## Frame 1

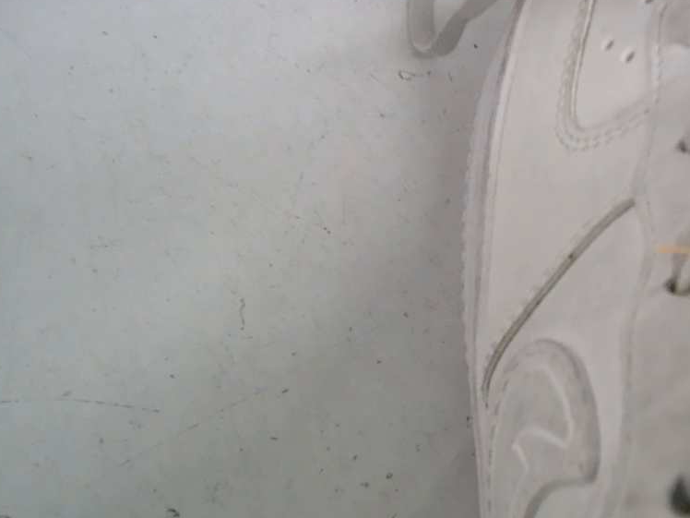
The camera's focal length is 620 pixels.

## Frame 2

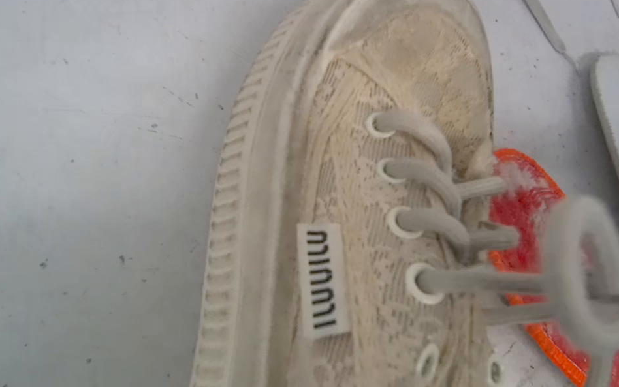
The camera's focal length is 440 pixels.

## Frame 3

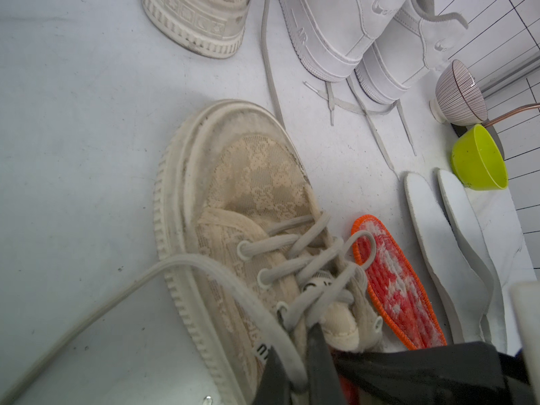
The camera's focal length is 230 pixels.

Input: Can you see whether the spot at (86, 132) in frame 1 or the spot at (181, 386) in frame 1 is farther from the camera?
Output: spot at (86, 132) in frame 1
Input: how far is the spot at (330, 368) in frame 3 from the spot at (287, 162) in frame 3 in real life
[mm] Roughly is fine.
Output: 110
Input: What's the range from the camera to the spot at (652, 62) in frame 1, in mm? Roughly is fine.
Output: 95
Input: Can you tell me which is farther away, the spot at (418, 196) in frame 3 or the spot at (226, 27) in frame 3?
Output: spot at (418, 196) in frame 3
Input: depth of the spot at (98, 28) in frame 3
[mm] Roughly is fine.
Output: 162
